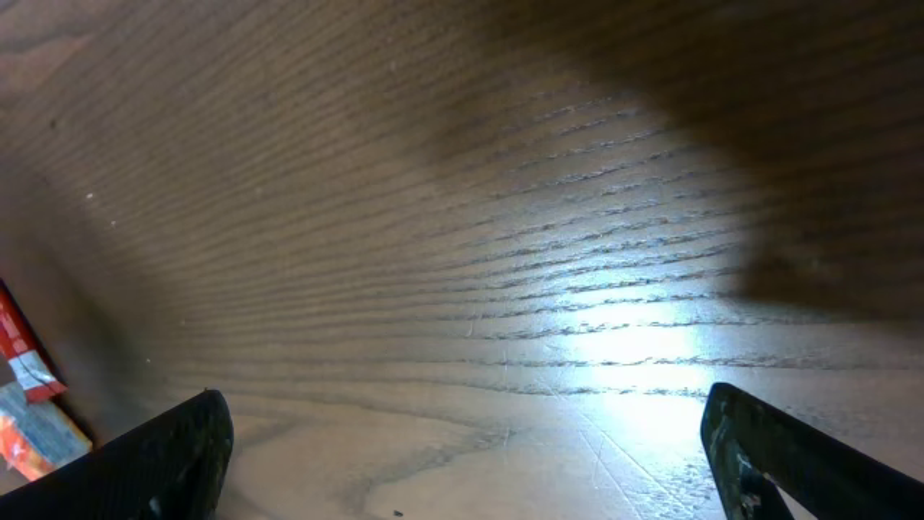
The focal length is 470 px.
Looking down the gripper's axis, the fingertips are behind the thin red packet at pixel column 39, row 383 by 179 millimetres.
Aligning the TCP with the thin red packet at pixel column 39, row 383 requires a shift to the left.
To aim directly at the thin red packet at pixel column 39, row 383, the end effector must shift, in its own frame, down.
